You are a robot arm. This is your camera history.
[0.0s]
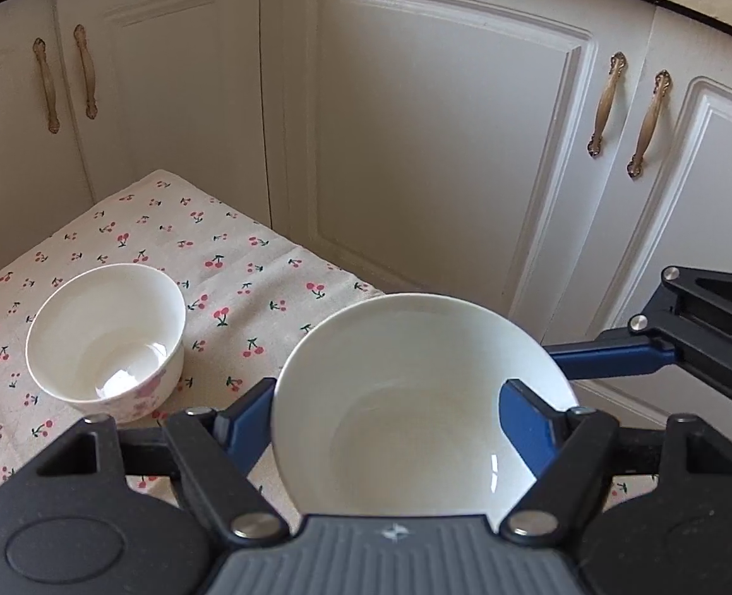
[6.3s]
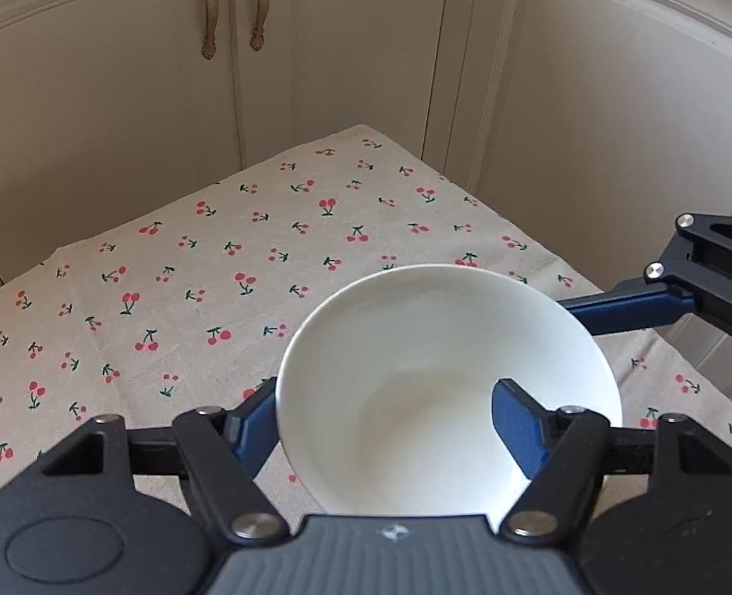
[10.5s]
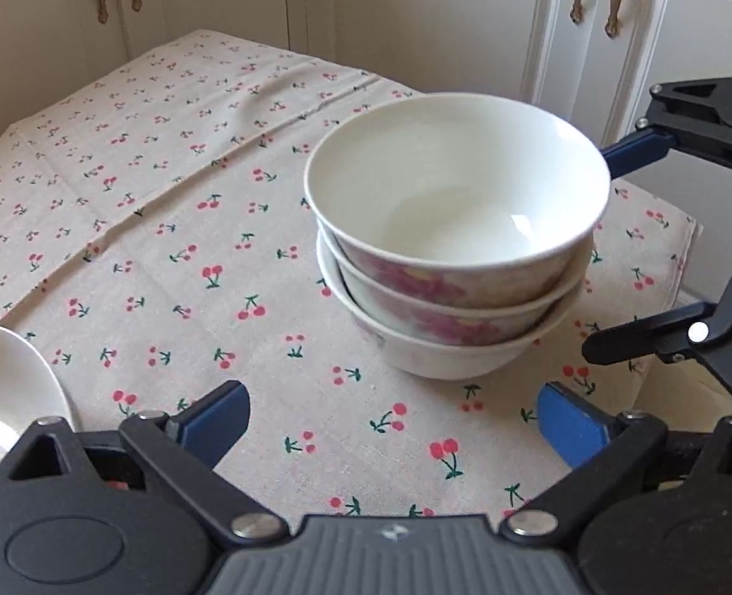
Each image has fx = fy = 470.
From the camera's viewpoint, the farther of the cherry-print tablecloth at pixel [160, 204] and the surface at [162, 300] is the cherry-print tablecloth at pixel [160, 204].
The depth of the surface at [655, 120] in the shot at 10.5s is 0.19 m.
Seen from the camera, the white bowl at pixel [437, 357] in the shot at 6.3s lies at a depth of 0.18 m.
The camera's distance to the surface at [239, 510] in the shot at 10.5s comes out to 0.06 m.
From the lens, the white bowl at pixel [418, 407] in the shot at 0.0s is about 0.18 m away.
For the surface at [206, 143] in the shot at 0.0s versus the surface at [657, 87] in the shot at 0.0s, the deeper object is the surface at [206, 143] in the shot at 0.0s.
